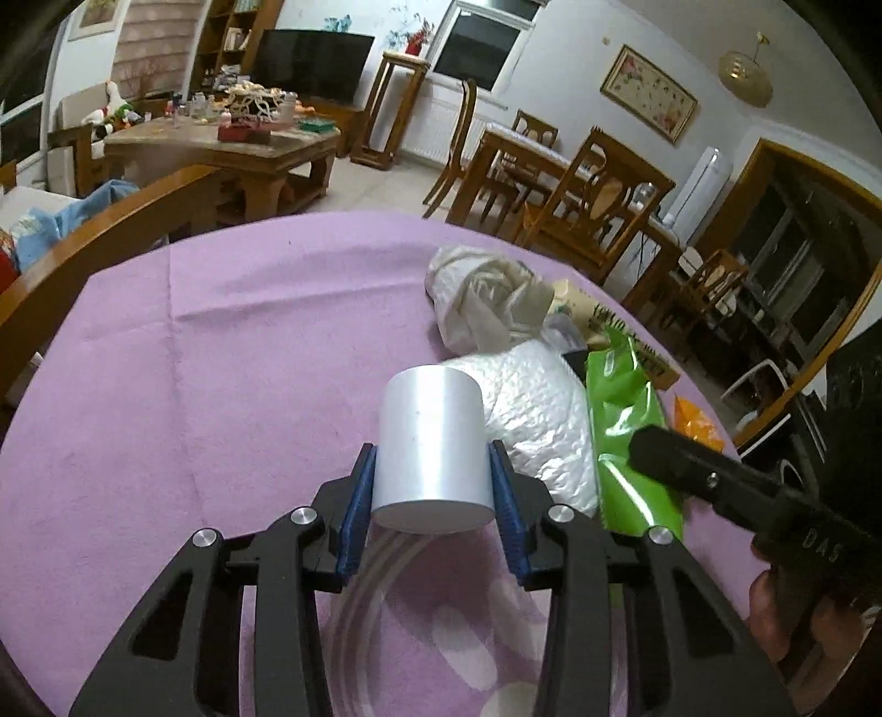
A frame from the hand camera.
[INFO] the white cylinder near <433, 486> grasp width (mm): 35
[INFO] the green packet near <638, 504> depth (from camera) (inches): 4.0
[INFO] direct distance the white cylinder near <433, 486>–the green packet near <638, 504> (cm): 7.7
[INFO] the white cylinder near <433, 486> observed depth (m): 0.091
